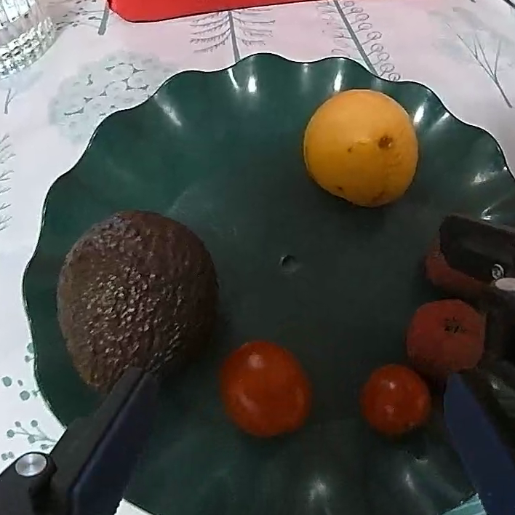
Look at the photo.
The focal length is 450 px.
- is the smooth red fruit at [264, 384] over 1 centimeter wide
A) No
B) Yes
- B
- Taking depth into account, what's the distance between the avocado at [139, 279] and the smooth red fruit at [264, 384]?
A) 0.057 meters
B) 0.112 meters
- A
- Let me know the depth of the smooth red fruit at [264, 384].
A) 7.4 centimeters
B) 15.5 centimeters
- B
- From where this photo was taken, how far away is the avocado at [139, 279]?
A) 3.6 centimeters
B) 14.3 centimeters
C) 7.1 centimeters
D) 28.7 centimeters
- B
